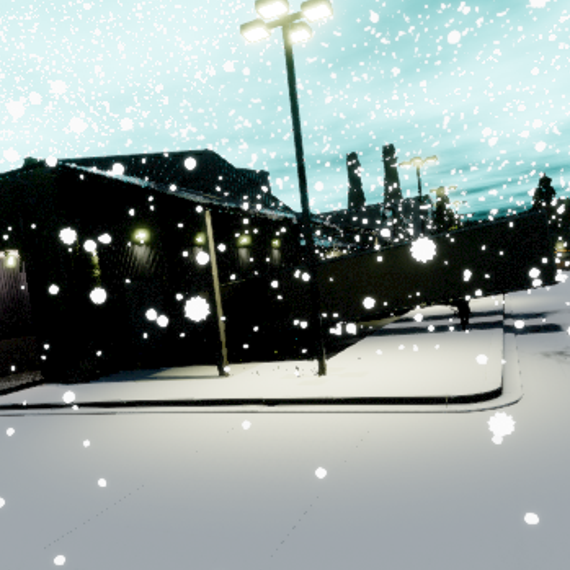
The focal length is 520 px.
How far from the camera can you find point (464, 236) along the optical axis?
21196 millimetres

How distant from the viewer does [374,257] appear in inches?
887

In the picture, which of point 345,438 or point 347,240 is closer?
point 345,438

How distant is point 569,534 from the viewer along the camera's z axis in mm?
5587

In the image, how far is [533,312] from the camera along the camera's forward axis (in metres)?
27.5

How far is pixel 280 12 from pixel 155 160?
39.0ft

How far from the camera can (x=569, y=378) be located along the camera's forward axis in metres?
12.7

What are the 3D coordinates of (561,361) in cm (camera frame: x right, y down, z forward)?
(754, 218, 1471)

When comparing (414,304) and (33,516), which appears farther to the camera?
(414,304)

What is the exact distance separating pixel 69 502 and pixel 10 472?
8.58ft

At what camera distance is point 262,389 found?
1377cm

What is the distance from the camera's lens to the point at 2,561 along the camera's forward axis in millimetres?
6030

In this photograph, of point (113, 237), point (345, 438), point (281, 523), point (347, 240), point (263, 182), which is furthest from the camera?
point (347, 240)

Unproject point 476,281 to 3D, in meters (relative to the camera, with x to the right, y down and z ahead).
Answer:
(7.43, -0.02, 21.10)

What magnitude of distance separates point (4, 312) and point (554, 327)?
22.6 m

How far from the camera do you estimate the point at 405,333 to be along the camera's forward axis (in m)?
22.4

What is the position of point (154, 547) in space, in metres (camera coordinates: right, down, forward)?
(-1.61, 3.25, 6.06)

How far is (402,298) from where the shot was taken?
22157 millimetres

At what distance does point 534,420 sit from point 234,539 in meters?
6.35

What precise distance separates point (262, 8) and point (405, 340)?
485 inches

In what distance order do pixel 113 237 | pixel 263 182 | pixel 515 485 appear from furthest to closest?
pixel 263 182
pixel 113 237
pixel 515 485

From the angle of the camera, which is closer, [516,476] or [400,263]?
[516,476]

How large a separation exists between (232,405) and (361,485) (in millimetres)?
6149
